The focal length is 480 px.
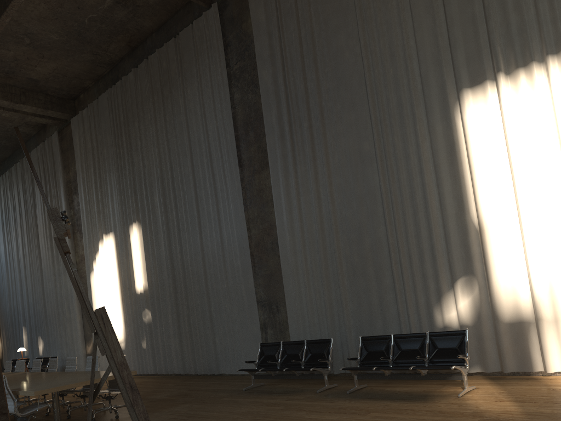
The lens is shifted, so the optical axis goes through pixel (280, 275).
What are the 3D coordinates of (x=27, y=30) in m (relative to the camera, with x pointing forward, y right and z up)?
(12.40, -6.51, 6.30)

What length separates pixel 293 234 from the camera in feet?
32.5

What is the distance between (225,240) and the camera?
36.9ft

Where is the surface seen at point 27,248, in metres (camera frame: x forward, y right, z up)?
(19.17, -10.09, 1.08)

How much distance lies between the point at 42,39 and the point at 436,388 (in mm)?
13066

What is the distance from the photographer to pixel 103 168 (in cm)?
1492

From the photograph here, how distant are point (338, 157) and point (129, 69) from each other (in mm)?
8337

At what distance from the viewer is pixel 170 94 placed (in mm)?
12475

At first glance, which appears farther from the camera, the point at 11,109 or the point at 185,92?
the point at 11,109

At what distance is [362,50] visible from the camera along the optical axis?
8.56m

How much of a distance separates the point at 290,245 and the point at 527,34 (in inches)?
209

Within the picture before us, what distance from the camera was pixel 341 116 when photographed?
899cm

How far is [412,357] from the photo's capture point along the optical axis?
7.28m

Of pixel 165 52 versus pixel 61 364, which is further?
pixel 61 364

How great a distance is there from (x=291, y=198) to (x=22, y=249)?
1433 cm

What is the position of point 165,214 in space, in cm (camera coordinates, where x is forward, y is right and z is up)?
(1279, -306, 163)

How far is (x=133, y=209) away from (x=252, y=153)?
4799mm

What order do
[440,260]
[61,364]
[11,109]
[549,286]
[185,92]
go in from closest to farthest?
[549,286] → [440,260] → [185,92] → [11,109] → [61,364]

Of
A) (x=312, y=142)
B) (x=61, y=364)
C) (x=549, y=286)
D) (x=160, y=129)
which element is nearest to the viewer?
(x=549, y=286)

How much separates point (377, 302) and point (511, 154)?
3.22m

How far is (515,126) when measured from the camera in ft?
23.0

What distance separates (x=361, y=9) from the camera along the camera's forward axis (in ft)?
28.3

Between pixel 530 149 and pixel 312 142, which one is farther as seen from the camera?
pixel 312 142
